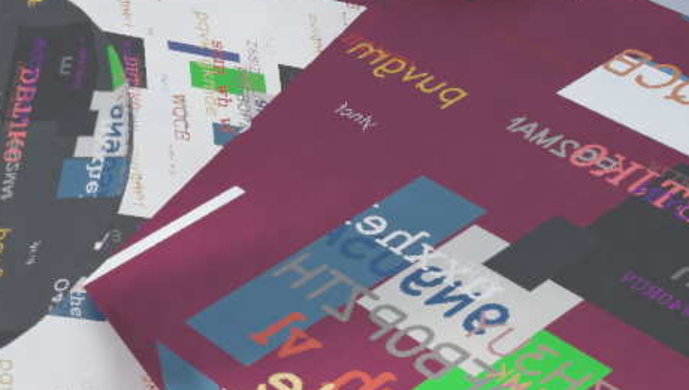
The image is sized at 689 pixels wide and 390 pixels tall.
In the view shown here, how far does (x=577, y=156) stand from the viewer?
456 millimetres

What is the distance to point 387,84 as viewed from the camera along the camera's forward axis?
492 mm

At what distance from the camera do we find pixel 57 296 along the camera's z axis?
0.33m

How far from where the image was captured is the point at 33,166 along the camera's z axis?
310 millimetres

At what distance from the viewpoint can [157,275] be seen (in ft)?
1.41

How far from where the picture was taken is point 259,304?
16.45 inches

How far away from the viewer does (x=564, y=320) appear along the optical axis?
40.4 centimetres

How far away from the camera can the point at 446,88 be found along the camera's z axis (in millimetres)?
487

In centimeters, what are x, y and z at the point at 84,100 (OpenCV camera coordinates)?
(-4.6, -1.7, 31.2)

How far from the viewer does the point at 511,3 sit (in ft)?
1.71
